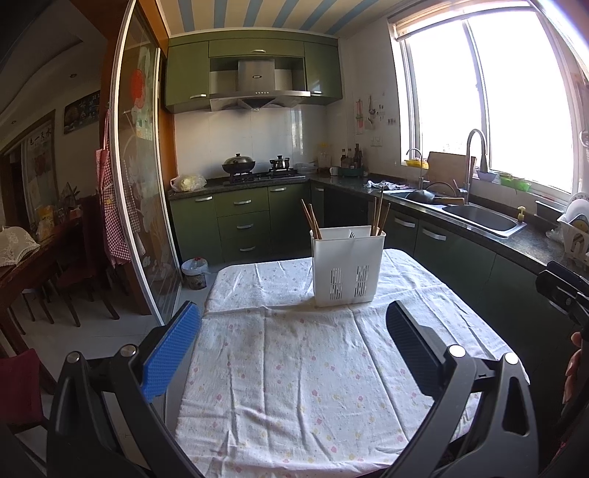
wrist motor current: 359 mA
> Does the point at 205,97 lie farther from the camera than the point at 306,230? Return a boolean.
false
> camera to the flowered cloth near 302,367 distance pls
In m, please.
approx. 0.32 metres
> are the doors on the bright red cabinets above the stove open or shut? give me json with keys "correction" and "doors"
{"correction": "the cabinets above the stove are green, not red", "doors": "shut"}
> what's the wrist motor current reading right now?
359 mA
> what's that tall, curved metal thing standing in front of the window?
it's a kitchen faucet.
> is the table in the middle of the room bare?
no, it's covered with a white patterned cloth.
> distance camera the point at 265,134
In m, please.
approx. 2.27 metres
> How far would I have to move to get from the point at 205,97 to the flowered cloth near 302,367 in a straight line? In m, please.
approx. 2.11 metres
